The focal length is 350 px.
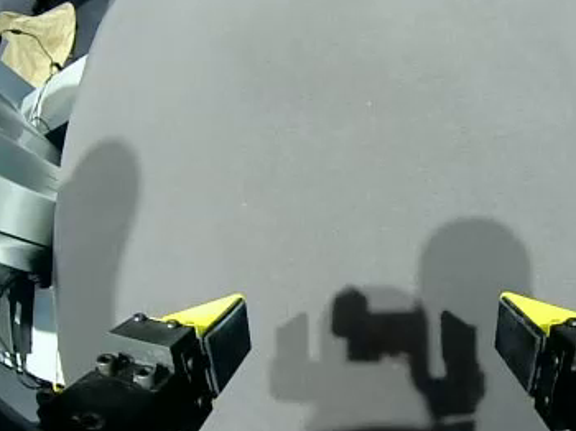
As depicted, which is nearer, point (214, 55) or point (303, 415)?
point (303, 415)

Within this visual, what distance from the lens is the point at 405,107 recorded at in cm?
23.4

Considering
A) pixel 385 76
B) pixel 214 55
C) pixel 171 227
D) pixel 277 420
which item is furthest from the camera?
pixel 214 55

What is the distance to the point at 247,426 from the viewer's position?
22.0 centimetres

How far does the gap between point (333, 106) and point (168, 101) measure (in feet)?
0.55

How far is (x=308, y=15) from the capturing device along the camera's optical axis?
28.7 cm

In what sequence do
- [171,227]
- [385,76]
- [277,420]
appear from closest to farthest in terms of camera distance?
[277,420], [385,76], [171,227]

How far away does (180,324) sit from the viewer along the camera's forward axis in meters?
0.09

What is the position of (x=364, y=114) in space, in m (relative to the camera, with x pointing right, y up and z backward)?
(0.055, 0.075, -0.244)

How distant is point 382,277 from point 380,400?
83mm

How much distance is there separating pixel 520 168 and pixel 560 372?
18.4 centimetres

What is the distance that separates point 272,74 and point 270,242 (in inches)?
5.58

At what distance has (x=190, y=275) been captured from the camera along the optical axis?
26.1 cm

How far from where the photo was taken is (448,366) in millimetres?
186

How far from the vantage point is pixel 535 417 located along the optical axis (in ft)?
0.51

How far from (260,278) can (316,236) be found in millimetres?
50

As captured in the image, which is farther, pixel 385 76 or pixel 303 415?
pixel 385 76

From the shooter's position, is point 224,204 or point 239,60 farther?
point 239,60

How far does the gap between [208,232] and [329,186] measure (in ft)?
0.33

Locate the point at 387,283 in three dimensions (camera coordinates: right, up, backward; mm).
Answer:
(61, -44, -211)

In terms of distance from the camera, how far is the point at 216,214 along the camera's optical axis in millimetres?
265

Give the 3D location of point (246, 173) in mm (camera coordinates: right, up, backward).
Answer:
(-33, 31, -264)

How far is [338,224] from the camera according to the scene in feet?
0.76
